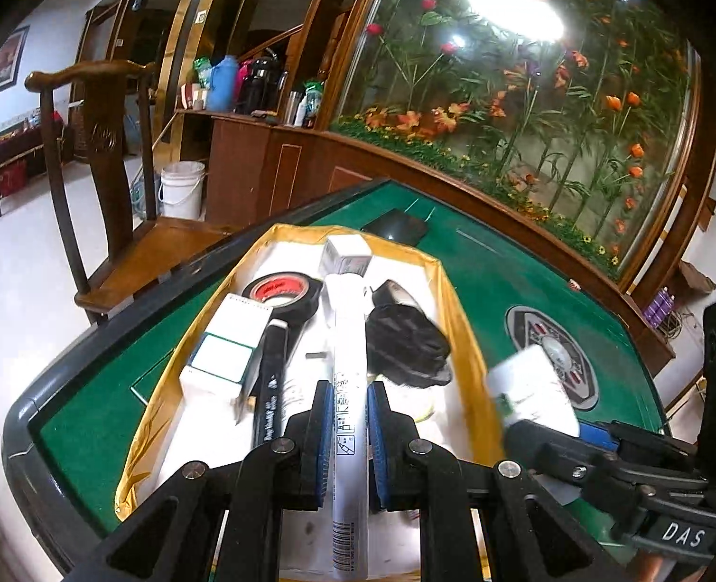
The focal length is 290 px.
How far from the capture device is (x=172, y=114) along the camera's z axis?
1398 mm

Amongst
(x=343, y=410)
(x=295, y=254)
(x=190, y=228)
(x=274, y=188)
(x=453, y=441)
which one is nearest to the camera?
(x=343, y=410)

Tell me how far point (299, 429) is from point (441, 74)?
1492 mm

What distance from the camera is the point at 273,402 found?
0.14 metres

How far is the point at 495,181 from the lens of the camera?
122.2 centimetres

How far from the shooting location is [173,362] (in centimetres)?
12.3

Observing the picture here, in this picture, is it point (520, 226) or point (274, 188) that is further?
point (274, 188)

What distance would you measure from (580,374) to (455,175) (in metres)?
1.18

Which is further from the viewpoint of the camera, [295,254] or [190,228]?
[190,228]

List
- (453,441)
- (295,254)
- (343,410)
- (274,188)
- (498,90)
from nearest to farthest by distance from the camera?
(343,410), (453,441), (295,254), (498,90), (274,188)

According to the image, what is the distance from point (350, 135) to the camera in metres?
1.32

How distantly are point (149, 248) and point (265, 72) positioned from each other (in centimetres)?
135.2

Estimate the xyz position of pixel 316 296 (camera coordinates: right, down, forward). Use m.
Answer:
(-0.032, 0.004, 0.221)

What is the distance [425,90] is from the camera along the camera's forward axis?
43.87 inches

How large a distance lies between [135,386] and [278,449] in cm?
13.8

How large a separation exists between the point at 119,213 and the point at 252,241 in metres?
0.54

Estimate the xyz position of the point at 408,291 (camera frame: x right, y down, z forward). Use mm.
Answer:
(52, 0, 296)

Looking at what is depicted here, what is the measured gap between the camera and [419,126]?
1197 mm

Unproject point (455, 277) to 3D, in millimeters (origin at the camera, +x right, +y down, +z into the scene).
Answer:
(136, -20, 391)

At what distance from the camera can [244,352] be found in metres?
0.15

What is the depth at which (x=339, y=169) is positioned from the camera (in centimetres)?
137.2

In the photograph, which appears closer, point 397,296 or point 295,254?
point 397,296

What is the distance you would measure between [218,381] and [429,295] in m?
0.23
